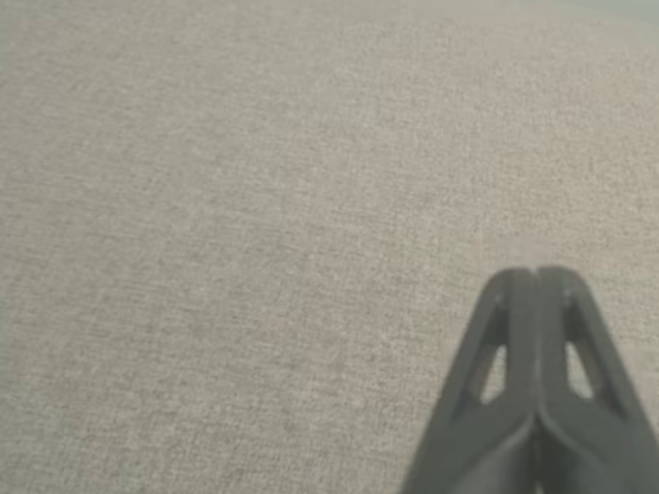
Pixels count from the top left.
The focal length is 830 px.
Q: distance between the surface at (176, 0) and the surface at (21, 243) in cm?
17 centimeters.

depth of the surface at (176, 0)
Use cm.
41 centimeters.

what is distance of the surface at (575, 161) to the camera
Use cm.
34 centimeters.

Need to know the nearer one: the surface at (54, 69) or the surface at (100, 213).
The surface at (100, 213).

